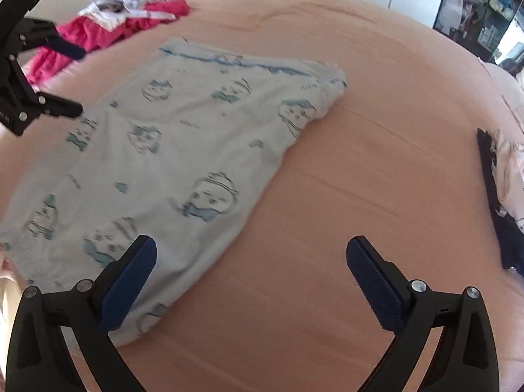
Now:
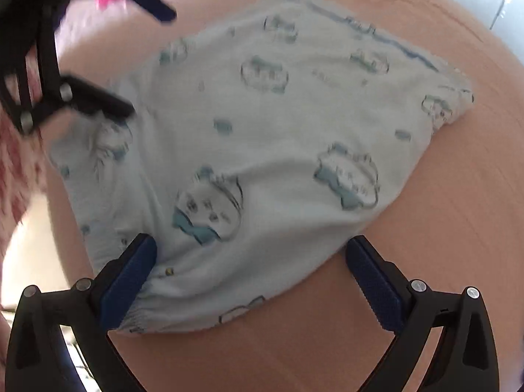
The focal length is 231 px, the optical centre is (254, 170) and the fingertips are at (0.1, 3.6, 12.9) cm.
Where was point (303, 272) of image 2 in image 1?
[191, 281]
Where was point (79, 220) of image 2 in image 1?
[25, 277]
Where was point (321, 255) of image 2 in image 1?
[202, 266]
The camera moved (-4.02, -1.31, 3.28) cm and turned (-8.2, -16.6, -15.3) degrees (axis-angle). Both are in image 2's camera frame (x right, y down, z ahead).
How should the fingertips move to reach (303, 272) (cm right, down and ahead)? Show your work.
In image 1: (191, 281)
Lens distortion: too large to triangulate
Estimated depth ≈ 11.2 cm
Right of the camera ≈ 2.6 cm
Down from the camera ≈ 5.4 cm
From the fingertips = (right, down, depth) - fingertips = (2.6, 5.4, 11.2) - (0.1, 3.6, 12.9) = (2.5, 1.8, -1.7) cm
Between the fingers? maybe
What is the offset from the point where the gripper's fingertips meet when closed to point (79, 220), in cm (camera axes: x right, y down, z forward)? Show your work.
In image 1: (25, 277)
Lens distortion: too large to triangulate
Estimated depth ≈ 12.6 cm
Right of the camera ≈ -12.4 cm
Down from the camera ≈ 3.6 cm
From the fingertips = (right, down, depth) - fingertips = (-12.4, 3.6, 12.6) - (0.1, 3.6, 12.9) = (-12.5, 0.0, -0.3) cm
Between the fingers? no
